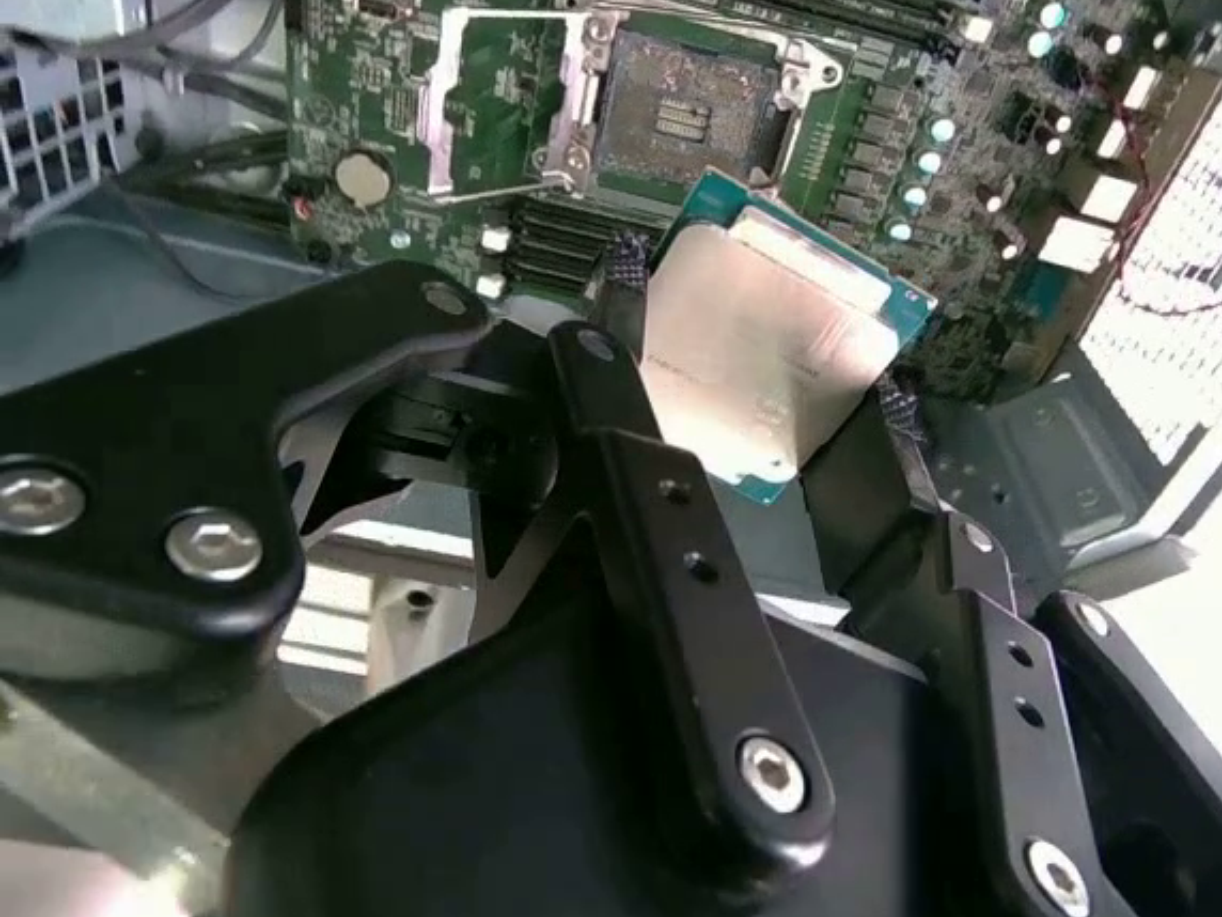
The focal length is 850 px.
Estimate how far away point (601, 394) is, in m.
0.101
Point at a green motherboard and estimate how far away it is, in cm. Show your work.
Pixel: (520, 78)
Endpoints: (291, 152), (1075, 152)
Span in pixels = 1075 - 291 = 784 px
Actual span ≈ 29.5 cm
Depth = focal length · actual span / span in pixels = 850 · 29.5 / 784 = 32.0 cm
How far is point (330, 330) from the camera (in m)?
0.088
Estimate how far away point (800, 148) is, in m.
0.315
